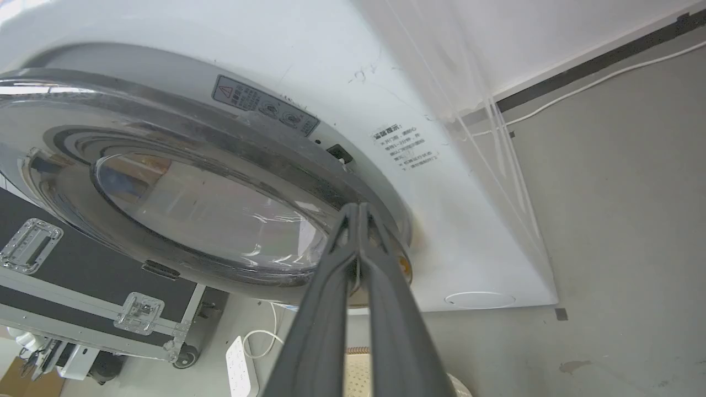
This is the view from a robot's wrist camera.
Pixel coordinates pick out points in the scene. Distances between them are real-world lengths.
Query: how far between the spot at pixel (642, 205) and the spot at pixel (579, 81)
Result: 36cm.
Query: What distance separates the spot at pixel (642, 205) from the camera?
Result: 46cm.
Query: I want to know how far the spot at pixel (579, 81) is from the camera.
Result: 65cm.
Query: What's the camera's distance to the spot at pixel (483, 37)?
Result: 62cm.
